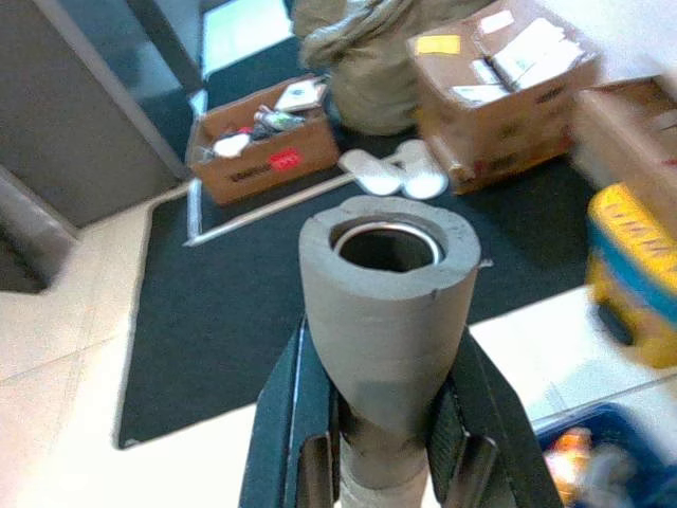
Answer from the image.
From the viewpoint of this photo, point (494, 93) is 92.1 centimeters away.
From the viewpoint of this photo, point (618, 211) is 66.2 centimeters away.
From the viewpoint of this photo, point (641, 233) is 63.0 centimeters away.
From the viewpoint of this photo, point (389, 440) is 7.9 centimeters away.
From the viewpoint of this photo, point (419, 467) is 8.9 centimeters away.
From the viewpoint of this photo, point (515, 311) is 87.9 centimeters away.
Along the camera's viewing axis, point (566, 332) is 82.5 centimeters out.
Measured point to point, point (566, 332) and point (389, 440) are 87.0 centimeters apart.
